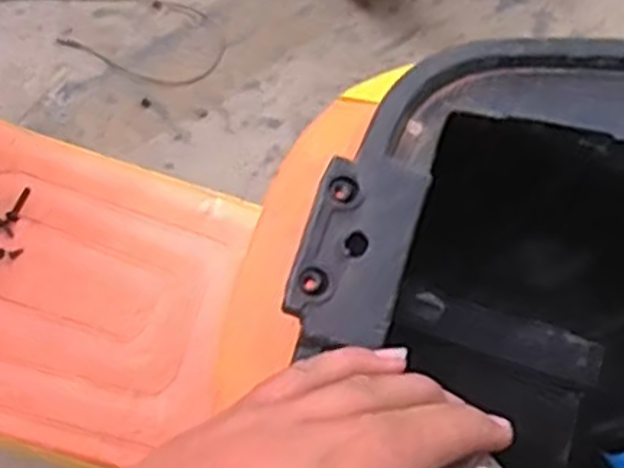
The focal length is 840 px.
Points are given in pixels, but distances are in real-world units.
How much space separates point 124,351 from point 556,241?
0.359 metres

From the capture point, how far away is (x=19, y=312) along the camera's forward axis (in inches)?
27.43

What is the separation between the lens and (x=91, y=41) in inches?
47.23

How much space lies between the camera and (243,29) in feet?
4.076

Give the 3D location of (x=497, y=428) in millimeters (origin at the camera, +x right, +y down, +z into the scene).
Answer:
(63, 67, 301)

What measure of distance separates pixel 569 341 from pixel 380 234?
33.6cm

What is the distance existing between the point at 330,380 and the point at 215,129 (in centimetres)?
84.4

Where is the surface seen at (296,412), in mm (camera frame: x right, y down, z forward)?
(-6, 65, 309)

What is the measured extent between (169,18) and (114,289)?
65.1 centimetres

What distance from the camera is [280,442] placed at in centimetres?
29.1

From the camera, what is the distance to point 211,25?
1.243m

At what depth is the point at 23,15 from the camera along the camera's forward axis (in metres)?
1.194

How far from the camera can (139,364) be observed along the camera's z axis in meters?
0.681

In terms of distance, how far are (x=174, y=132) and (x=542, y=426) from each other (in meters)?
0.647

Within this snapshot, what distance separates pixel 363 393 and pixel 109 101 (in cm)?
90.6

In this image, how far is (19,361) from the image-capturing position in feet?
2.238

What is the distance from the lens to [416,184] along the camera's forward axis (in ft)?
1.191

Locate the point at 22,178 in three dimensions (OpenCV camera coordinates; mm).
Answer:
(-260, -50, 732)
